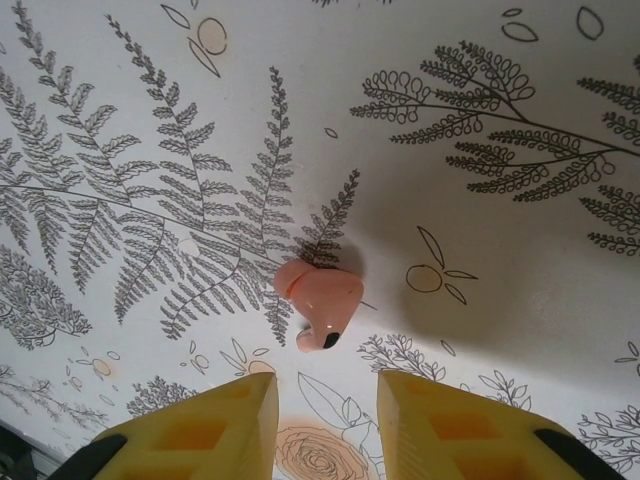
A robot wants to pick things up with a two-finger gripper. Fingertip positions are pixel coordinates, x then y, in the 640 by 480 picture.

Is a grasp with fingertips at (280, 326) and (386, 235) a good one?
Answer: Yes

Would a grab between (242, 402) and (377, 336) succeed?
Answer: No

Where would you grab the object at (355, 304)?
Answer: [[281, 318], [382, 241]]

